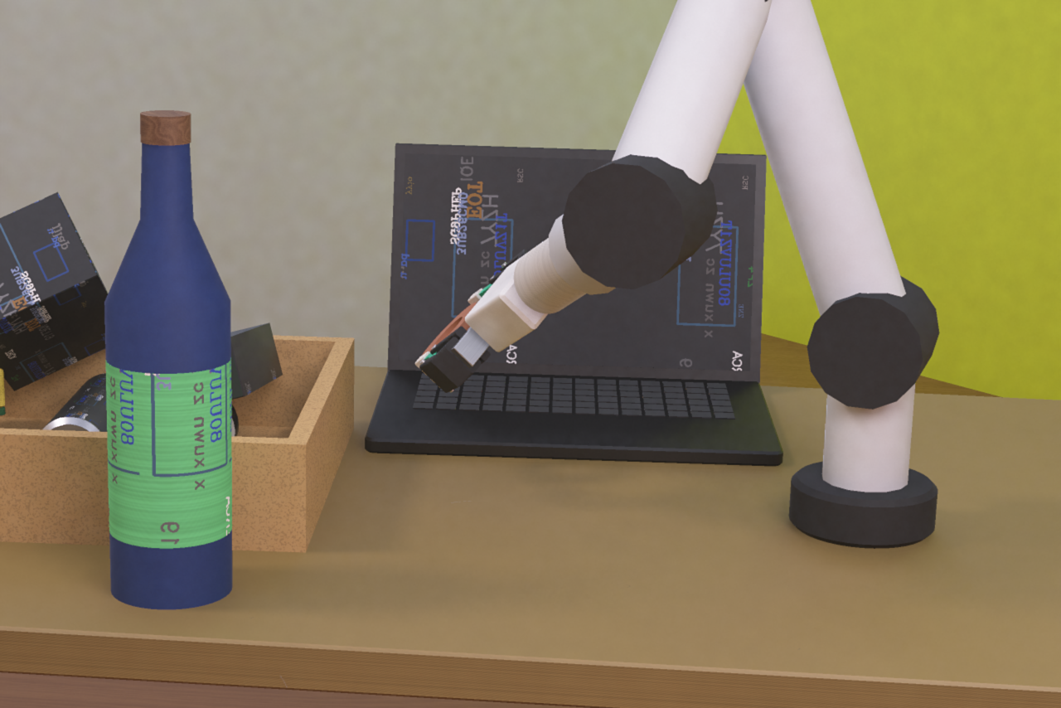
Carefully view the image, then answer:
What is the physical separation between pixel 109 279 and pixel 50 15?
55.8 cm

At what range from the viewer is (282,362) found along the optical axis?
1650 mm

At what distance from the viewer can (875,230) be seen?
4.626ft

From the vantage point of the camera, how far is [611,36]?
5.066m

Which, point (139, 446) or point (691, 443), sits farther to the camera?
point (691, 443)

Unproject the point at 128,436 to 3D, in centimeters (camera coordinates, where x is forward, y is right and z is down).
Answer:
(125.5, -24.3, 5.0)

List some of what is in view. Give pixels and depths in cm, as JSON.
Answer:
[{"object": "laptop", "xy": [589, 354], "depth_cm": 181.3}]

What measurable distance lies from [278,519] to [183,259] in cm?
22.1

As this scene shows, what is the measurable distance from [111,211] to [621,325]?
2.631 metres

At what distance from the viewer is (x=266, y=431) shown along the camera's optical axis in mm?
1649

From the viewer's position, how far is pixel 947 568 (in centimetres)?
139.2

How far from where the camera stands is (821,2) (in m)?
4.979

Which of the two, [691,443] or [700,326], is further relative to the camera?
[700,326]

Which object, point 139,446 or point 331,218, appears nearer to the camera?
point 139,446

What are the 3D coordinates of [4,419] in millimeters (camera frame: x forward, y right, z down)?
(1660, -421, 53)

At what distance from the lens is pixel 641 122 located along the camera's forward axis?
1311 mm

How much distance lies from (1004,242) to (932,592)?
344.4 centimetres

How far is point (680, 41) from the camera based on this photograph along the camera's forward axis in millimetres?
1337
